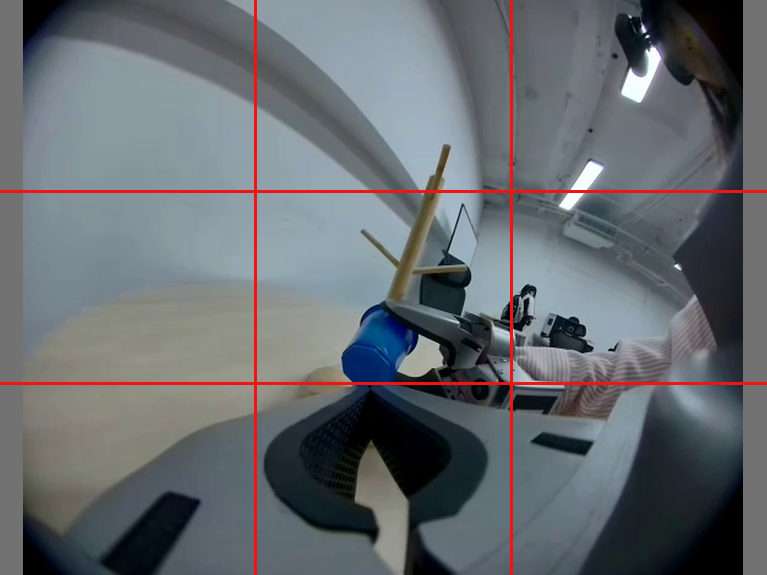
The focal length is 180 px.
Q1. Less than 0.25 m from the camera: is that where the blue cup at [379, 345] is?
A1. yes

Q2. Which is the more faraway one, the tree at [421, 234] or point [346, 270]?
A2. point [346, 270]

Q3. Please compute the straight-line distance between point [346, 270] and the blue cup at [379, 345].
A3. 0.926 m

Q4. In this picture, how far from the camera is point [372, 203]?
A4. 1.012 m

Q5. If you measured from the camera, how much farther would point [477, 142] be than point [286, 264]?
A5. 1.295 m

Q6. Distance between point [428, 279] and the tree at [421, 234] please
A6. 0.740 m

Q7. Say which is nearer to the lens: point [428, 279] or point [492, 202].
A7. point [428, 279]

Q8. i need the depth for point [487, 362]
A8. 0.147 m

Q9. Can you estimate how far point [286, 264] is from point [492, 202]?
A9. 4.397 m

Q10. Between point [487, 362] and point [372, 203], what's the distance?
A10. 1.036 m

